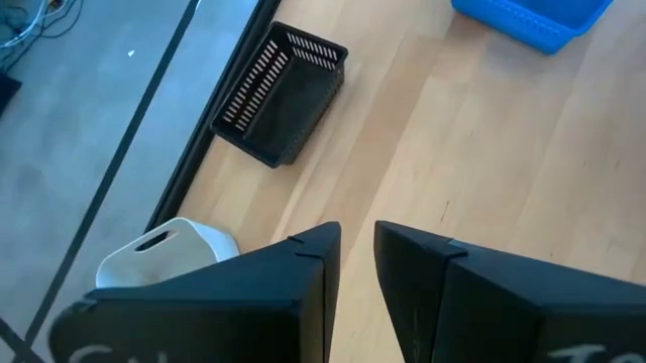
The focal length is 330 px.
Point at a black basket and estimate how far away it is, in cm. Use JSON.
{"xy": [290, 81], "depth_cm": 43.6}
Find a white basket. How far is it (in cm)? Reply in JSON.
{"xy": [196, 246], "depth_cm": 38.8}
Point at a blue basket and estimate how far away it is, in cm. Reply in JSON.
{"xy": [543, 23], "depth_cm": 31.1}
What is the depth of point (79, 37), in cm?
180.2
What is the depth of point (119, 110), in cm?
156.4
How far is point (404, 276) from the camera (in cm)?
7.6
